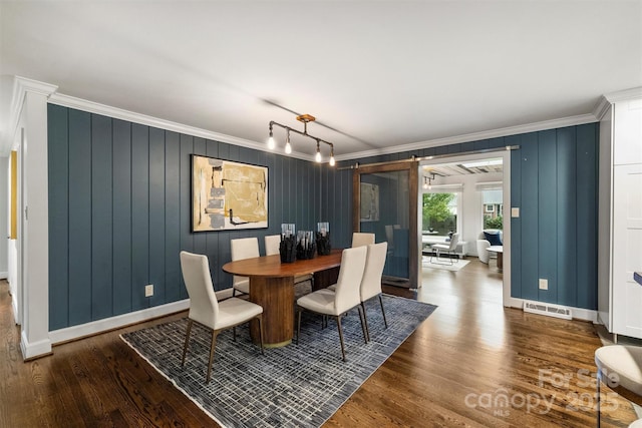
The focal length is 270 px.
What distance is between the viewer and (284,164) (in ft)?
16.5

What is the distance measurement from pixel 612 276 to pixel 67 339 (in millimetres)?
5554

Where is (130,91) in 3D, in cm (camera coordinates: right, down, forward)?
(-180, -116, 255)

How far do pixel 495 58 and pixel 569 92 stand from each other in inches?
49.6

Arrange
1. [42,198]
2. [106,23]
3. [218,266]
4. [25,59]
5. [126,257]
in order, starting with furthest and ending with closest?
[218,266]
[126,257]
[42,198]
[25,59]
[106,23]

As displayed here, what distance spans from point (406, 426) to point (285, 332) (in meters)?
1.34

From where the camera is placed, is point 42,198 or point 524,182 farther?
point 524,182

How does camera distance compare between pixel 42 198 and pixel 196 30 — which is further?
pixel 42 198

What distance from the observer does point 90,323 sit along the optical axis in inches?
112

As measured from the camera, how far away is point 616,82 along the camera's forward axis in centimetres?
242

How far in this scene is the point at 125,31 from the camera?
66.7 inches

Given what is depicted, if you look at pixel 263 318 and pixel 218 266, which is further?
pixel 218 266

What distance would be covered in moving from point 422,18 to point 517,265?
351cm

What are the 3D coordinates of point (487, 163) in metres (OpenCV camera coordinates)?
(3.97, -1.20, 6.43)

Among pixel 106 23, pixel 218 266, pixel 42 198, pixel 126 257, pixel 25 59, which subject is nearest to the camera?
pixel 106 23

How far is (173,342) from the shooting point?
2691mm

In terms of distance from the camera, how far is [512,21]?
1613 mm

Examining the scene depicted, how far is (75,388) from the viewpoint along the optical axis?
6.61 ft

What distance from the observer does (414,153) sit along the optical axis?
4.59 metres

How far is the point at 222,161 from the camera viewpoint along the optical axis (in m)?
3.98

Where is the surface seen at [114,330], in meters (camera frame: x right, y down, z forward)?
(-2.29, 1.29, 2.99)

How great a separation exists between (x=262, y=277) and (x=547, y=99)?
3.36 metres

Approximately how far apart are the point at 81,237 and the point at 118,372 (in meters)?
1.48
